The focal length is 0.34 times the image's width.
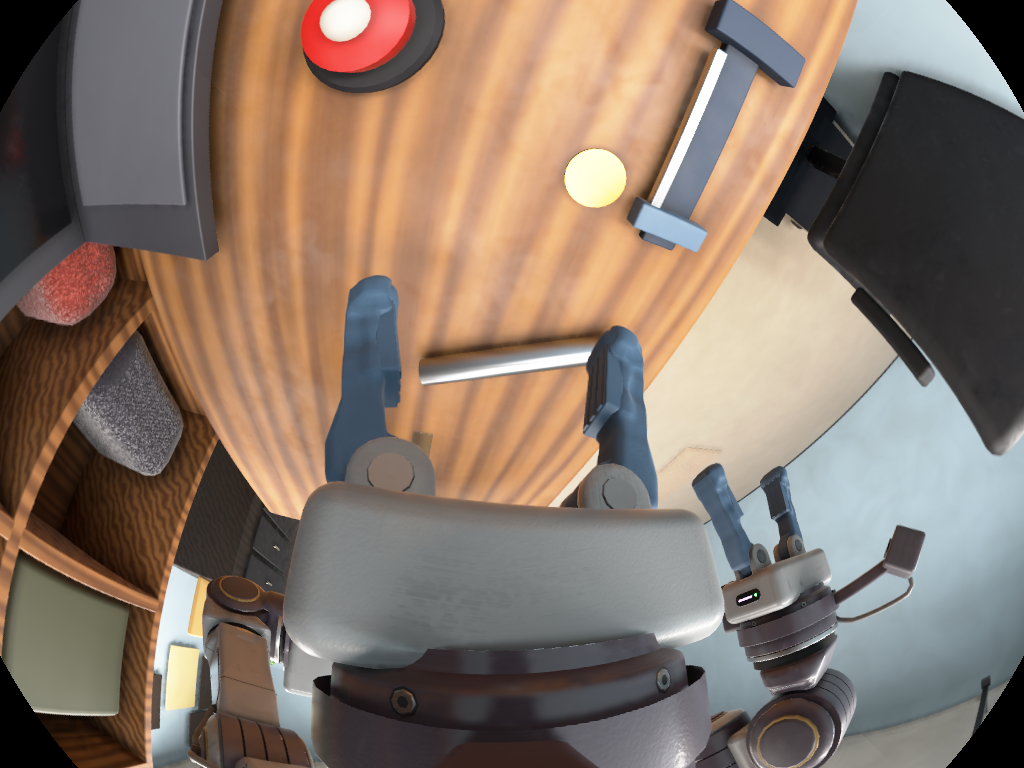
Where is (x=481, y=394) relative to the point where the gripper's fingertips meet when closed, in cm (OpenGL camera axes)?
(-2.8, -3.2, -24.7)

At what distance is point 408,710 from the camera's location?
2.5 cm

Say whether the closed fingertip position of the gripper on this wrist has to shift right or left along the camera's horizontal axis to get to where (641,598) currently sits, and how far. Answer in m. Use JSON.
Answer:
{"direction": "right", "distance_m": 0.024}

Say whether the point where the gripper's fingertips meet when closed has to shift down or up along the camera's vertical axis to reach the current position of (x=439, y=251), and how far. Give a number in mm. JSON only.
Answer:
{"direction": "up", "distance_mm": 79}

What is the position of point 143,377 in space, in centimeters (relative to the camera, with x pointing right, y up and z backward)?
(-68.4, 1.2, -38.8)

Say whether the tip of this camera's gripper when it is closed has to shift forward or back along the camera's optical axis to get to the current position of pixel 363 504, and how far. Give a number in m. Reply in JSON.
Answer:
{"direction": "back", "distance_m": 0.077}

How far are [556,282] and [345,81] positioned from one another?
21.8cm

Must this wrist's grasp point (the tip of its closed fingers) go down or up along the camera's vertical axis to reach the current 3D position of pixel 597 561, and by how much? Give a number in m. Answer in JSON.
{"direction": "down", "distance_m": 0.048}

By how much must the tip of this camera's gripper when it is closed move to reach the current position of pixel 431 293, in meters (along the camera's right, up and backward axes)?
(-0.062, 0.053, -0.155)

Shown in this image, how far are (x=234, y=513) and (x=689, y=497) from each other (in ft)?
10.370

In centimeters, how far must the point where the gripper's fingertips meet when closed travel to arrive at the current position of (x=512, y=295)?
16.8

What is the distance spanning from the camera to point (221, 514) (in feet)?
3.923

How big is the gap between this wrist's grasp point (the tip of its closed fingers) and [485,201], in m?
0.147

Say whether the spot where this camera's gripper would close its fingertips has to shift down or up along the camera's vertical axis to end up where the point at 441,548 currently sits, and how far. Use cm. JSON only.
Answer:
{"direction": "down", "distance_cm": 4.3}

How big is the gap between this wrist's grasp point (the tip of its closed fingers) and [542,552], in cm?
8.8

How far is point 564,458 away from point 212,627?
51.0cm

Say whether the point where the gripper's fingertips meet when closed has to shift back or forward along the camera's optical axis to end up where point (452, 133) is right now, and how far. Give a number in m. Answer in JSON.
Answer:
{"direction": "forward", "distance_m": 0.063}

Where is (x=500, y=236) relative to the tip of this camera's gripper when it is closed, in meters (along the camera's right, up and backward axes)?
(-0.004, 0.088, -0.121)

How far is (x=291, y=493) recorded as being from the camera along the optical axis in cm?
56.0

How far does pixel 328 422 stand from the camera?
1.304ft
